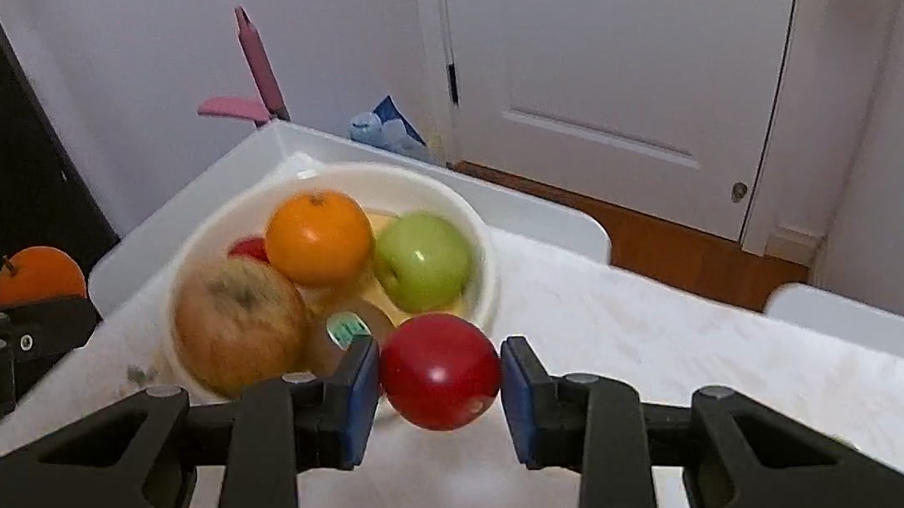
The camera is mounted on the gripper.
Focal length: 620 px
point-to-point distance the bowl @ (387, 190)–the big orange @ (318, 235) ... 94 mm
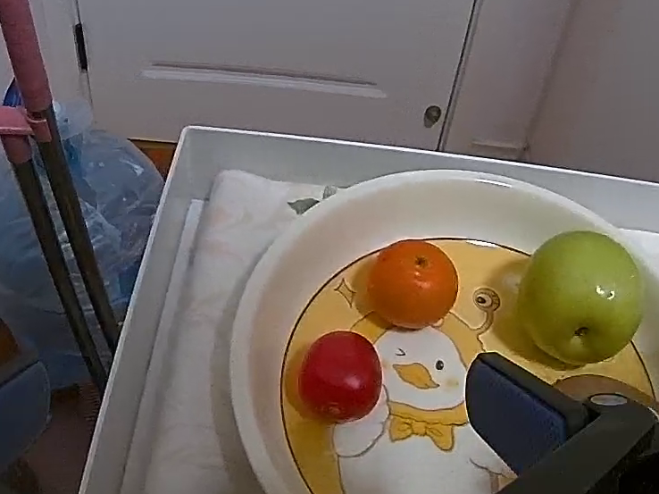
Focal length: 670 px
point-to-point distance the green apple @ (580, 287)–the small red fruit @ (337, 383) ... 99 mm
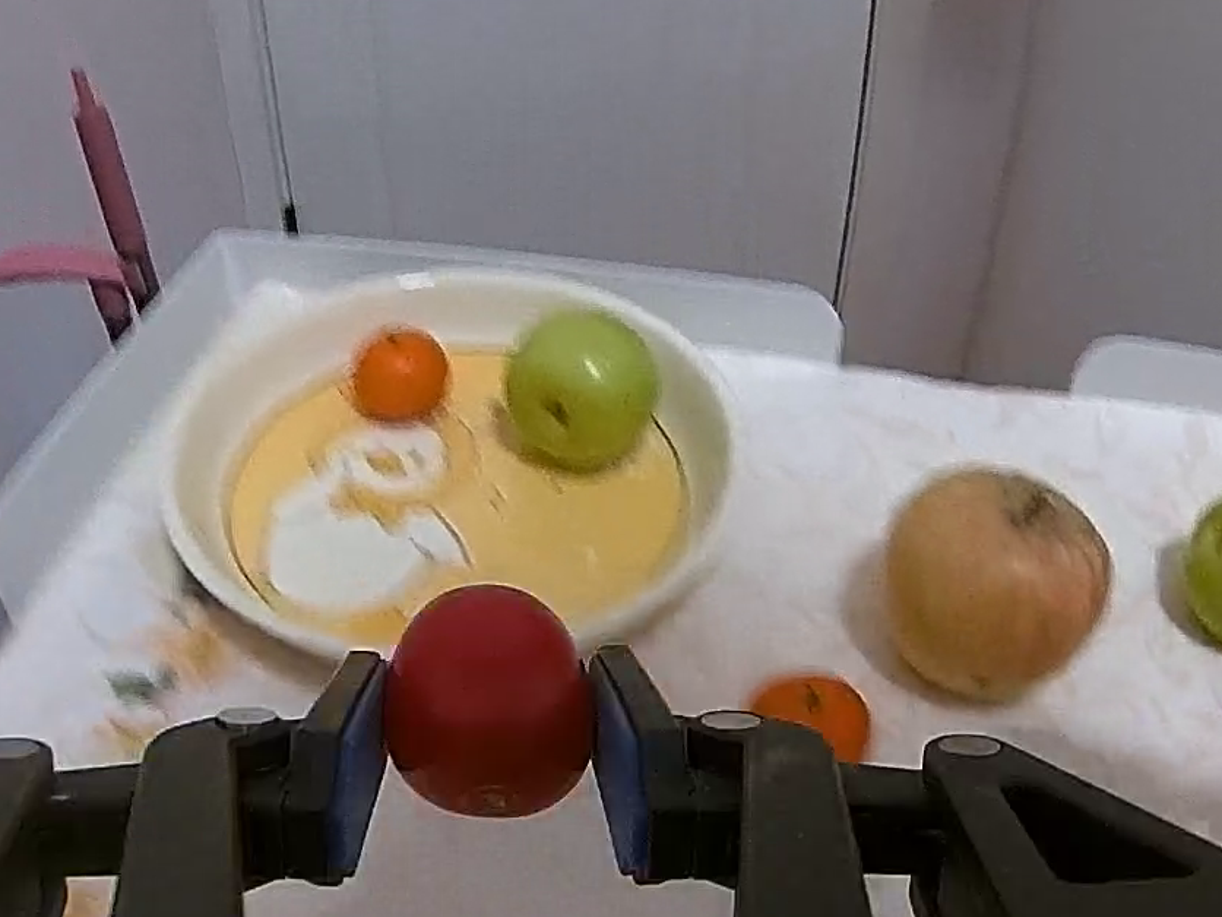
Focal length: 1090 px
point-to-point distance the green apple @ (583, 383)–the white plate @ (268, 363) ... 128 mm
